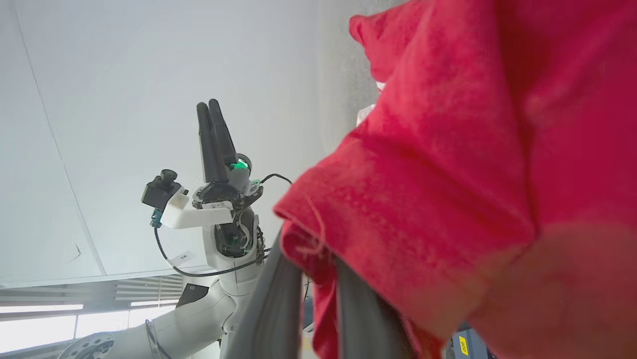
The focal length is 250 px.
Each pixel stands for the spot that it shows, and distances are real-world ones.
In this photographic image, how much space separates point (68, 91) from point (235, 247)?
762 millimetres

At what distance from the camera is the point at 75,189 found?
0.751 m

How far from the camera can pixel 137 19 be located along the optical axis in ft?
1.985

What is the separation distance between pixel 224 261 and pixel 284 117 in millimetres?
506

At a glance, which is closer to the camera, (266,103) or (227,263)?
(227,263)

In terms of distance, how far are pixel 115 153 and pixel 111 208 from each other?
0.198m

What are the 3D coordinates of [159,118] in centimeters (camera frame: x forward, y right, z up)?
(69.2, -45.3, 16.6)

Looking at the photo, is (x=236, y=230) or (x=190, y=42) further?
(x=190, y=42)

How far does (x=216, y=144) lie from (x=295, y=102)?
0.496 metres

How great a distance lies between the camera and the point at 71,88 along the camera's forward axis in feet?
2.110

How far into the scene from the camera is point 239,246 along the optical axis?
29.9 centimetres

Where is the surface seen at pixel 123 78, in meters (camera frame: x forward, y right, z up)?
(0.646, -0.530, 0.269)

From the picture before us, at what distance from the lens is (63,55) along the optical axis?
2.006ft

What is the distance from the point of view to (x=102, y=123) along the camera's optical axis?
2.248 ft

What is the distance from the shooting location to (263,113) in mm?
714

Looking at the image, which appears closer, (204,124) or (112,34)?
(204,124)

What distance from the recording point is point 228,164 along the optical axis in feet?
0.886

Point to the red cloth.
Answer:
(448,174)
